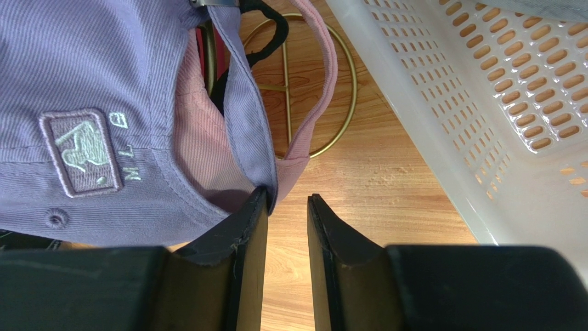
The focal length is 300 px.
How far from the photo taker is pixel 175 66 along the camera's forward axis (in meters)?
0.11

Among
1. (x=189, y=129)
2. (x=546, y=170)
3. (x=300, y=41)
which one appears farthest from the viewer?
(x=300, y=41)

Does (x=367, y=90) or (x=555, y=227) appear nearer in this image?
(x=555, y=227)

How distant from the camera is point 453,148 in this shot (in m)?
0.15

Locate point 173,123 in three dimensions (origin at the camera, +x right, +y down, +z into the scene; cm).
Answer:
(-4.7, -1.6, 12.0)

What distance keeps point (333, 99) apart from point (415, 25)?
0.316ft

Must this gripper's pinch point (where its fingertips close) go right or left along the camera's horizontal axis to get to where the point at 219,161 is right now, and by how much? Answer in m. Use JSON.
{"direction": "left", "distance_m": 0.032}

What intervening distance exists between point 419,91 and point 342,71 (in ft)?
0.40

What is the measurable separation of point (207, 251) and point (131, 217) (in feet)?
0.28

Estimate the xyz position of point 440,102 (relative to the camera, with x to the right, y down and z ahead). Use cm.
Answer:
(8.8, -3.6, 17.2)

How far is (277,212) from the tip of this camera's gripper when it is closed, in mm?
192

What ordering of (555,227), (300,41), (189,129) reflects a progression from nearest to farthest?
(189,129), (555,227), (300,41)

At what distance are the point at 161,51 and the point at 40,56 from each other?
1.52 inches

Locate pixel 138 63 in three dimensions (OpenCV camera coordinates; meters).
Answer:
(-0.054, -0.036, 0.105)

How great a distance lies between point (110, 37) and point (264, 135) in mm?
67

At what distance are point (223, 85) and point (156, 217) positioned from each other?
2.82 inches

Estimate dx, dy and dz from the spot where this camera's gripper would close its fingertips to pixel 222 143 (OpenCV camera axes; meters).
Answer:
(-0.030, -0.027, -0.014)

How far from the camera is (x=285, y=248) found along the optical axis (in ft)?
1.12

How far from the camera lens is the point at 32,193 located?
4.75 inches

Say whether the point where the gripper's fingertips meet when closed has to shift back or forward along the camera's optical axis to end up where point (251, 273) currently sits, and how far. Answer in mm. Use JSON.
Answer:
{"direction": "back", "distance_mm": 59}

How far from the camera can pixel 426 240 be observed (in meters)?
0.26

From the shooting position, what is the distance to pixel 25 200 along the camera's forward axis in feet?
0.41

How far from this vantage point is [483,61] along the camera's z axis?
0.21 metres

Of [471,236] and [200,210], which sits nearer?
[200,210]

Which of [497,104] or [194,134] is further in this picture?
[497,104]

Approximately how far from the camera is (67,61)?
10.0 centimetres

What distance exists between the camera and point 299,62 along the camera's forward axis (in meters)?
0.29
